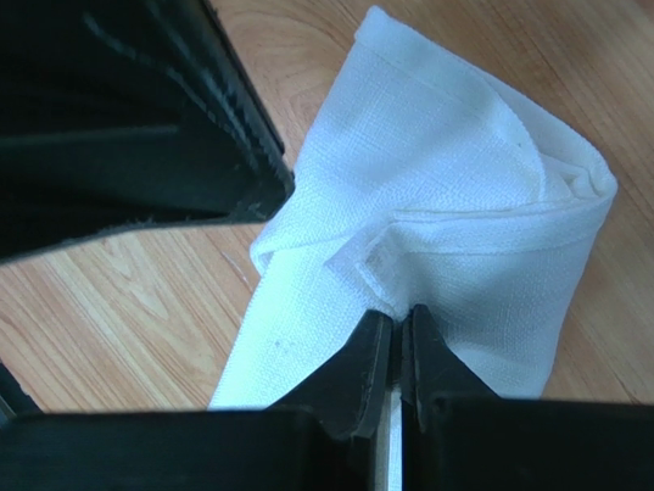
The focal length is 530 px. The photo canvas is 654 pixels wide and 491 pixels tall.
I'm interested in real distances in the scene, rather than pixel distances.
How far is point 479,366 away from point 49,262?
0.164m

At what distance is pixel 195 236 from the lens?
7.27 inches

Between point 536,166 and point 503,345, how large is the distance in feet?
0.156

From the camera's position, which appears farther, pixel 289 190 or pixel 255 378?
pixel 255 378

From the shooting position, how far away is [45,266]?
0.212 meters

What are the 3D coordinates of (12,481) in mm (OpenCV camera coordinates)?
(-19, 14, 34)

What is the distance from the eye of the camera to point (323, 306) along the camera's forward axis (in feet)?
0.503

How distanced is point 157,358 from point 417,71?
0.461 feet

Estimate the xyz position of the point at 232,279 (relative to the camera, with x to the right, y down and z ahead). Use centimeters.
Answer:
(-3.1, 1.2, 18.4)

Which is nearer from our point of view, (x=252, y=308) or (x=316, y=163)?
(x=316, y=163)

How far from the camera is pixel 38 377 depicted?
0.229m

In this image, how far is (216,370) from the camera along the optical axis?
0.196 m

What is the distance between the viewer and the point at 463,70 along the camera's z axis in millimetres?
132

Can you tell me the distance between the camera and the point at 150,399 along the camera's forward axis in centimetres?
21.1

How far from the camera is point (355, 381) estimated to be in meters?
0.089

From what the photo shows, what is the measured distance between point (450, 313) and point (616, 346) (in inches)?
2.12

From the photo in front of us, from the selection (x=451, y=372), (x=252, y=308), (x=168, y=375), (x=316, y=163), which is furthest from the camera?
(x=168, y=375)
